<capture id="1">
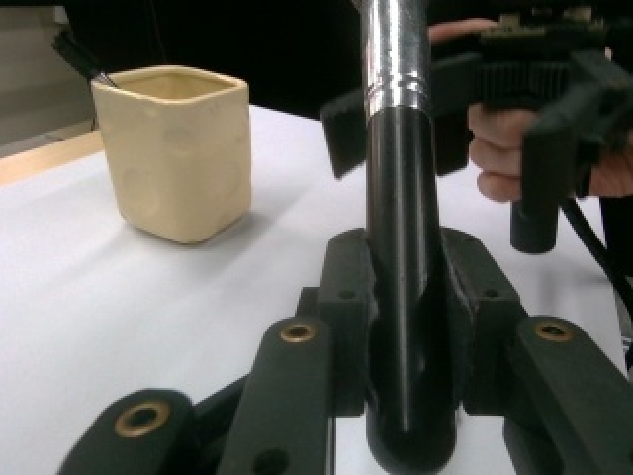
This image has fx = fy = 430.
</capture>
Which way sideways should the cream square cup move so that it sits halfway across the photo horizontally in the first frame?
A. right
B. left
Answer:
A
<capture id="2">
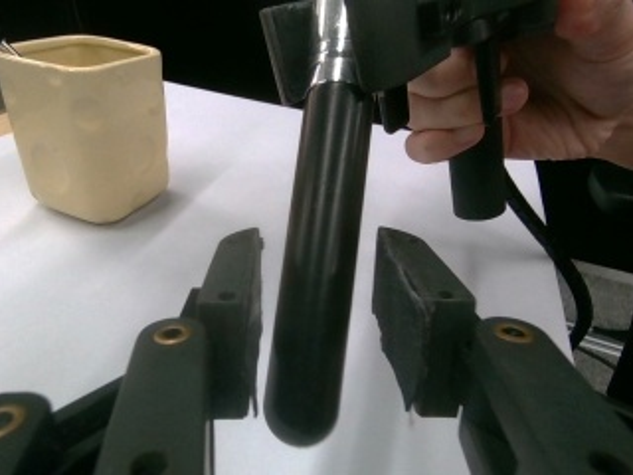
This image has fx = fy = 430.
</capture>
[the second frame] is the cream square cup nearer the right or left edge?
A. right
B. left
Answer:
B
